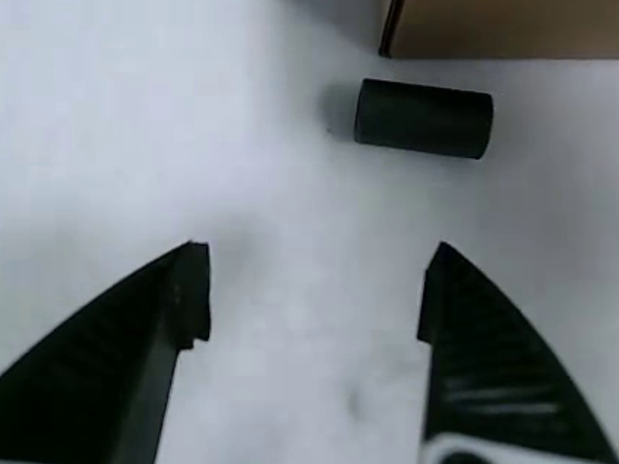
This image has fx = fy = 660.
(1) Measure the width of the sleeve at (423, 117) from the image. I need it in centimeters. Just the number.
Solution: 1.8
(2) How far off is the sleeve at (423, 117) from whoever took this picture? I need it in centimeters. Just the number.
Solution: 17.8
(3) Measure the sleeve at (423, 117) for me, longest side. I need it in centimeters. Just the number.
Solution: 3.5
